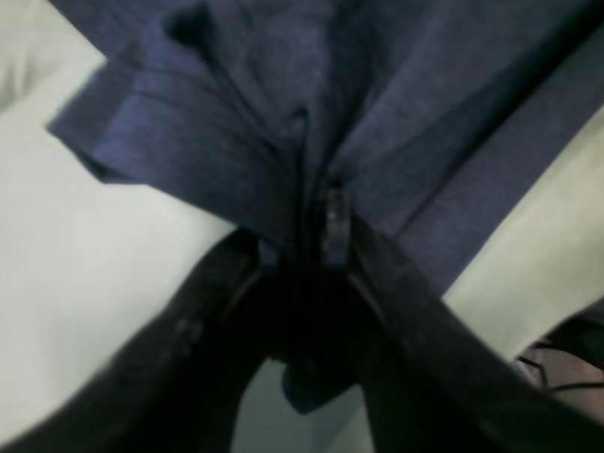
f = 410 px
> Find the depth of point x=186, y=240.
188 millimetres
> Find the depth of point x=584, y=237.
185 millimetres
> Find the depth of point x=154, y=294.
190 millimetres
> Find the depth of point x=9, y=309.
193 millimetres
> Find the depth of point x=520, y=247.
189 millimetres
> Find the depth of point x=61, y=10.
184 millimetres
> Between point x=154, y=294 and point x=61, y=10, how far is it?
133 millimetres
